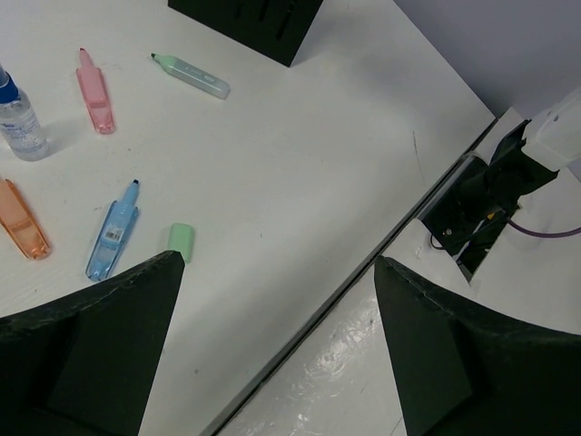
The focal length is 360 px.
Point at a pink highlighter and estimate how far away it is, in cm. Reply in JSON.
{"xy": [94, 91], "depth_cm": 39.7}
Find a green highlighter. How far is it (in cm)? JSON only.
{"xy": [191, 76], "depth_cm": 45.3}
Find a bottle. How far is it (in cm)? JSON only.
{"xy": [20, 123], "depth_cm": 30.6}
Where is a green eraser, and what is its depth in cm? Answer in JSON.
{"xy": [182, 241], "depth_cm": 37.5}
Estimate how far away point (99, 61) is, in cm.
42.2
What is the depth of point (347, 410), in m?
0.39
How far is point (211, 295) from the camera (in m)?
0.38
